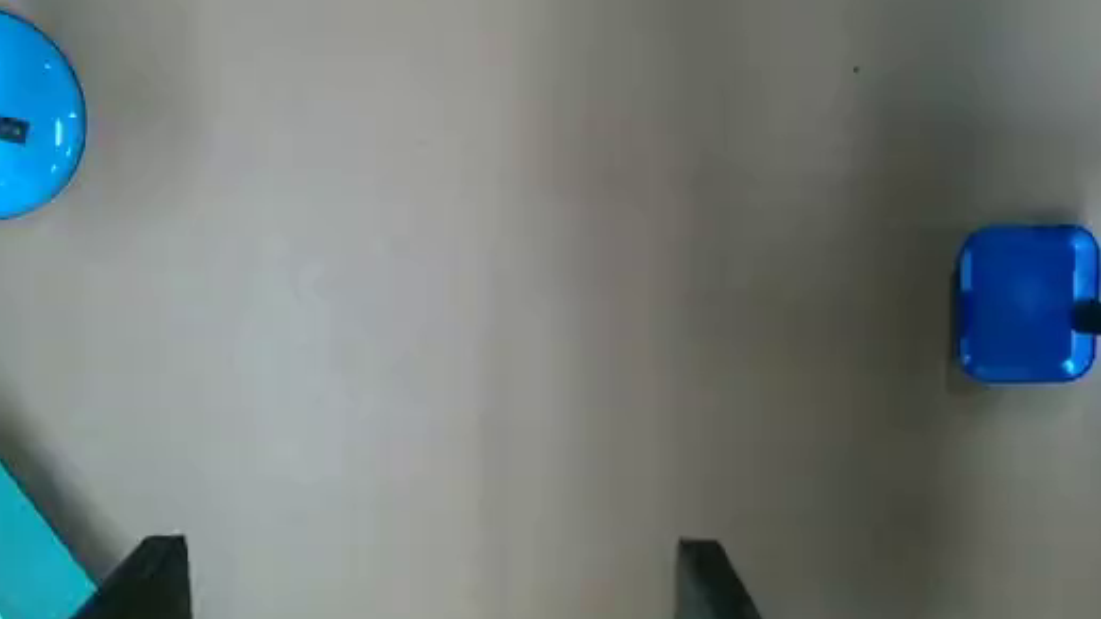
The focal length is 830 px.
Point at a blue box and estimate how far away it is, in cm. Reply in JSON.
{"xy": [1025, 276], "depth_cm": 55.1}
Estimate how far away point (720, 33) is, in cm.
55.7
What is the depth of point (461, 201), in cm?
57.5
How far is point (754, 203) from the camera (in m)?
0.58
